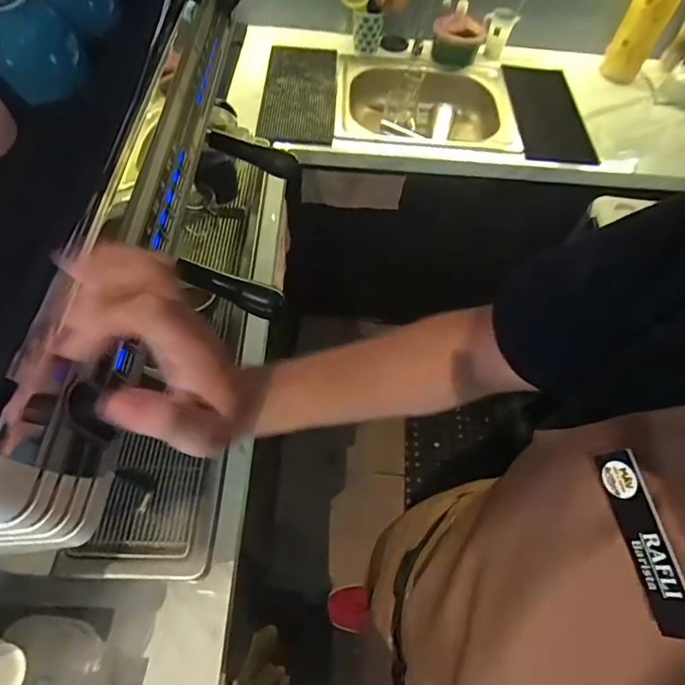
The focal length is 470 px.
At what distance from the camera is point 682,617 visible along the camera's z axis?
19.9 centimetres

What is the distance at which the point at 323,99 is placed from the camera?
4.087ft

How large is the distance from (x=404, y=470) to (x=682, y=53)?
141.3 centimetres

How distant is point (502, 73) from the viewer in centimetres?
139.3

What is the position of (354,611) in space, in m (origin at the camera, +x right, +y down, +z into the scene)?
(0.033, 0.721, 1.259)

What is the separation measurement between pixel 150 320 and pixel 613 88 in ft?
5.034

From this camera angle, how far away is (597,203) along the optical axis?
112.4 centimetres

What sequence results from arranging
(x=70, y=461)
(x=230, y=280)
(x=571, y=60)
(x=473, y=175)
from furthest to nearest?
(x=571, y=60)
(x=473, y=175)
(x=230, y=280)
(x=70, y=461)

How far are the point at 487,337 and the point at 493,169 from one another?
2.993 ft

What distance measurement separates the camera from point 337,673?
4.110ft

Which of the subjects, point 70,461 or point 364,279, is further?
point 364,279

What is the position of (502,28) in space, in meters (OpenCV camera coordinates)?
(0.431, -0.843, 1.259)

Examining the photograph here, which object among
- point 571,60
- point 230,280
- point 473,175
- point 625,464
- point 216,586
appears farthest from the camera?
point 571,60

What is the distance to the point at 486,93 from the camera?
1438 millimetres

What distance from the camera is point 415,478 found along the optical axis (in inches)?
59.11

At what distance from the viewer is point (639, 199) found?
3.688 ft

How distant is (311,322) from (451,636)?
130.5 cm

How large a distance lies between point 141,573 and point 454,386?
39.4cm

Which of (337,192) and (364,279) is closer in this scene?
(337,192)

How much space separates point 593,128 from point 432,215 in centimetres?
46.3

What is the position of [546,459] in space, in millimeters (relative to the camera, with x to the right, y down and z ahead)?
(129, 74, 296)

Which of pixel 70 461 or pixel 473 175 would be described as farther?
pixel 473 175

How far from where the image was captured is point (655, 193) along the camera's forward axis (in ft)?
3.815
